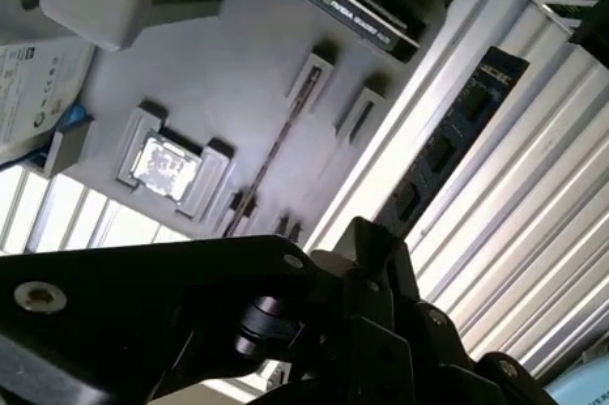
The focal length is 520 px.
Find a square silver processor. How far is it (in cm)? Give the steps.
Position in the image: (165, 169)
Endpoints: (138, 153), (191, 182)
Apparent span = √((191 - 138)² + (182 - 153)²) = 60 px
Actual span ≈ 3.7 cm
Depth = focal length × actual span / apparent span = 520 × 3.7 / 60 = 32.1 cm
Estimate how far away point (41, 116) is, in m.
0.286
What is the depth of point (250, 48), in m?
0.308
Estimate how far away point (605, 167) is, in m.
0.347
